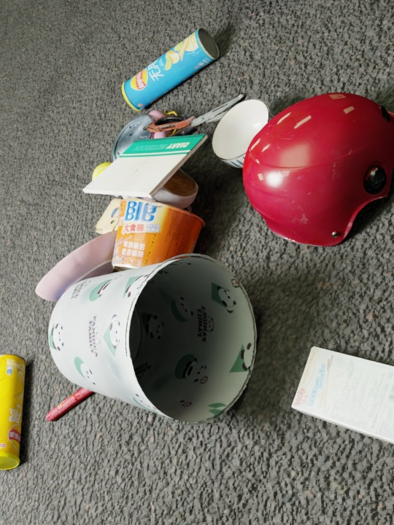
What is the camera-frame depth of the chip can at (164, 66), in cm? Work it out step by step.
Edges: (126, 102), (213, 39)
Real span across the line of sight ≈ 22.3 cm
Span in pixels = √((213 - 126)² + (102 - 39)²) = 107 px
Focal length ≈ 670 px
Depth = focal length × real span / span in pixels = 670 × 22.3 / 107 = 139.6 cm
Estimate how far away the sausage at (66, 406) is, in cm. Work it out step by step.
Edges: (46, 419), (88, 389)
Real span across the line of sight ≈ 9.3 cm
Span in pixels = √((88 - 46)² + (419 - 389)²) = 52 px
Depth = focal length × real span / span in pixels = 670 × 9.3 / 52 = 119.8 cm
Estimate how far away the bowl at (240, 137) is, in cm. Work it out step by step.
Edges: (257, 99), (222, 161)
Real span across the line of sight ≈ 11.8 cm
Span in pixels = √((257 - 222)² + (161 - 99)²) = 71 px
Depth = focal length × real span / span in pixels = 670 × 11.8 / 71 = 111.4 cm
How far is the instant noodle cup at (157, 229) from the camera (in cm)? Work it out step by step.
Edges: (116, 231), (200, 231)
Real span across the line of sight ≈ 14.2 cm
Span in pixels = 200 - 116 = 84 px
Depth = focal length × real span / span in pixels = 670 × 14.2 / 84 = 113.3 cm
